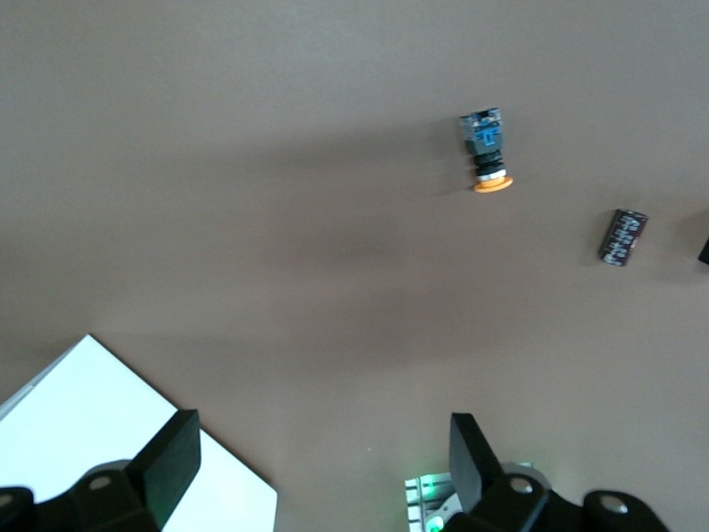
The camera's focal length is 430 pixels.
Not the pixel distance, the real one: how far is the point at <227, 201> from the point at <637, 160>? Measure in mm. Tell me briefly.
Somewhere around 456 millimeters.
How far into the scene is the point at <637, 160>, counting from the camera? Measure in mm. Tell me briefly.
Somewhere near 473 millimeters.
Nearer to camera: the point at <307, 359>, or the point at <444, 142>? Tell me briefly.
Pretty sure it's the point at <444, 142>.
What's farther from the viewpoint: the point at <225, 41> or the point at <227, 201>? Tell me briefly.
the point at <227, 201>
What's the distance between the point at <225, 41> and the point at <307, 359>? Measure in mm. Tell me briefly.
Roughly 372 millimeters.
